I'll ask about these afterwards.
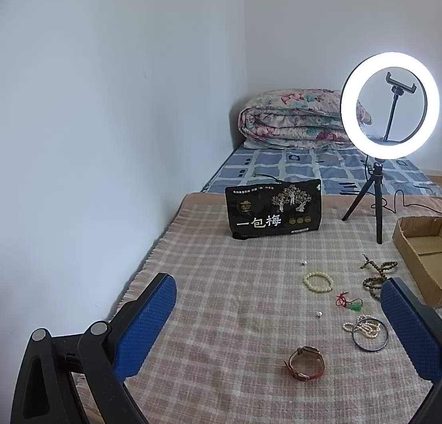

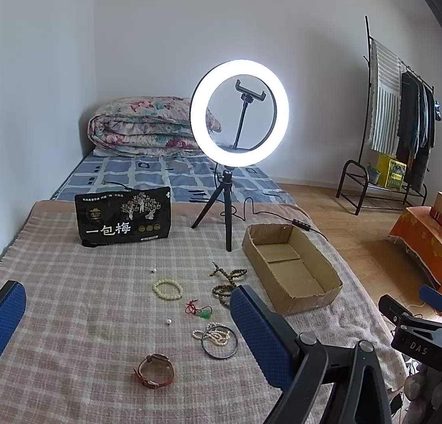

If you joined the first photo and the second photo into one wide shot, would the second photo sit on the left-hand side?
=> No
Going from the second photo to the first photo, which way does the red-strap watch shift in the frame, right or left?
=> Right
